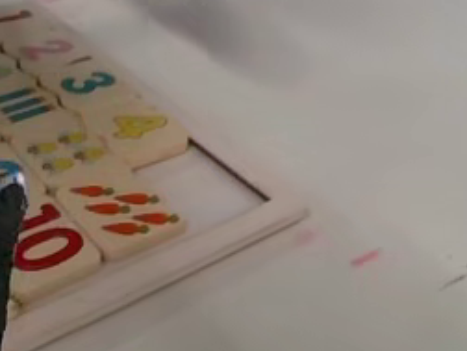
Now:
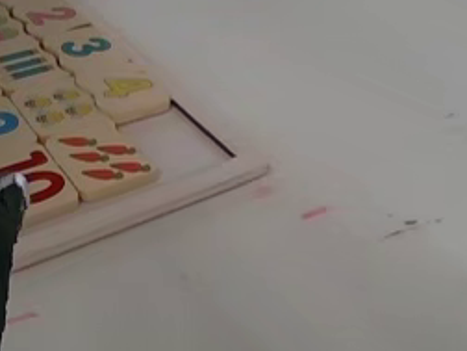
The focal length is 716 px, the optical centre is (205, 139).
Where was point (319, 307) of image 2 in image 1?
out of view
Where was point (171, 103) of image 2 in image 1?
[189, 142]
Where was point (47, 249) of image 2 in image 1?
[71, 320]
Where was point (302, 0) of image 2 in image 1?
[312, 23]
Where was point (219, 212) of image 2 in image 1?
[260, 265]
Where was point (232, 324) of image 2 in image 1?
out of view
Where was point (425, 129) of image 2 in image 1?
out of view
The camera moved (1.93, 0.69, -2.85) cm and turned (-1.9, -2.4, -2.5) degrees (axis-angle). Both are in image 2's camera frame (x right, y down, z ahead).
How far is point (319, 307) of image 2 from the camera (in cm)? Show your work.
In image 1: out of view, so can't triangulate
Depth by eye ≈ 21.1 cm
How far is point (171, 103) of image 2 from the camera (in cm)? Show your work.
In image 1: (189, 142)
Lens distortion: small
Without the rotation = (189, 142) rotated by (1.9, 2.4, 2.5) degrees = (219, 118)
Shift in x = 219 − 171 = 48 px
Pixels from centre = 219 − 205 = 14 px
Depth = (focal length × move right − pixels from centre × move ahead) / shift = (716 × 1.93 − 14 × (-2.85)) / 48 = (1381.88 − (-39.9)) / 48 = 1421.78 / 48 = 29.6 cm
